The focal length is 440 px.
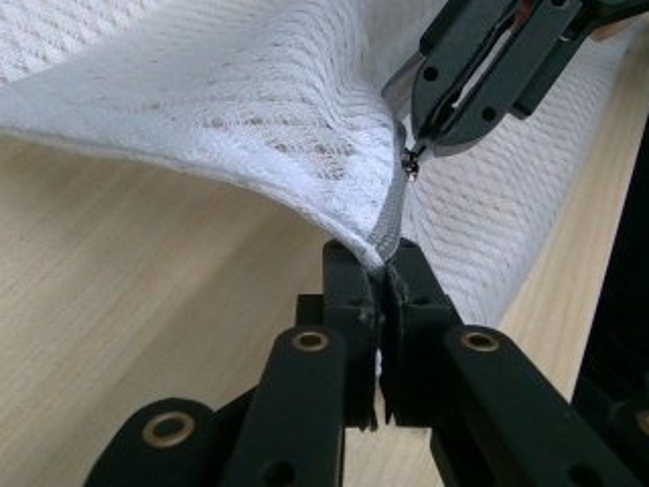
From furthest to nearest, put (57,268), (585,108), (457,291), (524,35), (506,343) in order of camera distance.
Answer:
(585,108)
(457,291)
(57,268)
(524,35)
(506,343)

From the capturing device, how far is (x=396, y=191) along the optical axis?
0.304 ft

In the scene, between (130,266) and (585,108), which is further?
(585,108)

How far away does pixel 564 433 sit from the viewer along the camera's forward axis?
5.1 cm

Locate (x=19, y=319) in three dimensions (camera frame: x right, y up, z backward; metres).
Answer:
(-0.079, -0.020, -0.114)

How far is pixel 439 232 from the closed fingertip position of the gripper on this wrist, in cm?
6.3

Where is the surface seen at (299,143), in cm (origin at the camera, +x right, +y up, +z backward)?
(-0.5, 2.0, -9.0)

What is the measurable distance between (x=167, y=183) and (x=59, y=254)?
3.7cm

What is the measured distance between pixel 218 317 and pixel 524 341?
113 millimetres

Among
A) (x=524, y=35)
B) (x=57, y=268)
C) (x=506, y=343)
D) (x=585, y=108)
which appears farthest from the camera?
(x=585, y=108)

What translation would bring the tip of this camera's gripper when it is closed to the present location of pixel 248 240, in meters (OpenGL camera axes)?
(-0.035, 0.009, -0.029)

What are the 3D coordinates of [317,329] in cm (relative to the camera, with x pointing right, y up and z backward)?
(-0.1, -1.4, -7.3)

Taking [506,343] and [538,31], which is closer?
[506,343]

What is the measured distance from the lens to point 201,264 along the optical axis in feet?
0.442

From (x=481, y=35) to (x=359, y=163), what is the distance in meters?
0.044

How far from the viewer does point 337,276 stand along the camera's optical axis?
0.086 meters

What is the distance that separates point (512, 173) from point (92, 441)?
0.590 feet

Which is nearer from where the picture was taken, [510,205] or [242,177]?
[242,177]

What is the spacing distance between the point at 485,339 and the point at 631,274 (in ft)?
0.954

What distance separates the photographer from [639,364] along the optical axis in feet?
0.888

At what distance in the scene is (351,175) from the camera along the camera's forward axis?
0.291ft

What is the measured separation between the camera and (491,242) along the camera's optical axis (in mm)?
173

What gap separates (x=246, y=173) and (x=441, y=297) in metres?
0.042

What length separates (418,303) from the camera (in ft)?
0.255

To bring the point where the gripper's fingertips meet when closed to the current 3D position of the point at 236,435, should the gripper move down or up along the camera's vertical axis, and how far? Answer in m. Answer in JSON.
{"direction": "down", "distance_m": 0.019}

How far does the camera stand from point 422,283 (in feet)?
0.268

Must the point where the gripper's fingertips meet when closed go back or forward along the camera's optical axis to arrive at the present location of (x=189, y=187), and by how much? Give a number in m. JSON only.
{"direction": "forward", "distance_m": 0.028}
